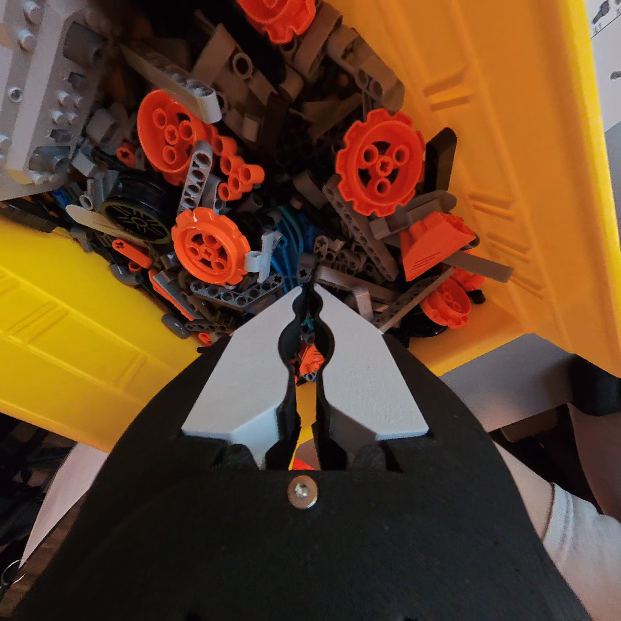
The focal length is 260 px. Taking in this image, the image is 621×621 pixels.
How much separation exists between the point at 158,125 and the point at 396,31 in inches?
3.94

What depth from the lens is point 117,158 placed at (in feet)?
0.429

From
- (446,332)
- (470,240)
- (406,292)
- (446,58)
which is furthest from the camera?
(446,332)

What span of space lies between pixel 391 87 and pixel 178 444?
0.137 metres

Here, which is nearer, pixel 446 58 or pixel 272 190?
pixel 446 58

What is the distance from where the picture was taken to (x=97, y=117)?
0.121 meters

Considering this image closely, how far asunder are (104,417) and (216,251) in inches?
4.00

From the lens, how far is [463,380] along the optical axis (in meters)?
0.264

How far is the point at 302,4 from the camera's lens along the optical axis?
3.45 inches

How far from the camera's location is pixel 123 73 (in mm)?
119

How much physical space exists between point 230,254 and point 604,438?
1.408 feet

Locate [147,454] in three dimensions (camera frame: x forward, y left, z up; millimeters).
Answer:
(60, 38, -33)

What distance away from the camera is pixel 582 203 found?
2.93 inches

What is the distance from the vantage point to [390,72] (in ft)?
0.317

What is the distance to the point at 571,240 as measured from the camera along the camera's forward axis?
3.40 inches

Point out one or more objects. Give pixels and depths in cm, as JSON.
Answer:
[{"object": "orange toothed wheel", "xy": [210, 245], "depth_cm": 12.0}, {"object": "large light grey block", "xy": [37, 94], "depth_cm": 9.4}, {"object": "black tyre", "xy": [141, 212], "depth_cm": 11.6}, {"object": "yellow bin", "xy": [504, 168], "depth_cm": 8.9}, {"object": "small dark grey connector", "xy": [303, 273], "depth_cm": 15.0}]

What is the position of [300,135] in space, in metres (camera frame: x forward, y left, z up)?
(0.112, 0.004, 0.076)
